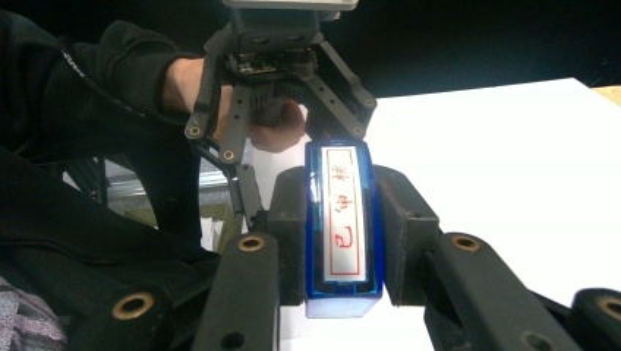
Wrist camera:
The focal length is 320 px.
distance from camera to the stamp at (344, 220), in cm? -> Its depth is about 8.7 cm.
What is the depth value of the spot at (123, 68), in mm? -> 275 mm.
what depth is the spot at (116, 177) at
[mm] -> Close to 1458 mm.
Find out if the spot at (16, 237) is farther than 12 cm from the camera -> yes
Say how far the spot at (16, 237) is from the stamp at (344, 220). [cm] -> About 33.3 cm, straight-line.
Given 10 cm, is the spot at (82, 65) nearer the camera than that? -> no
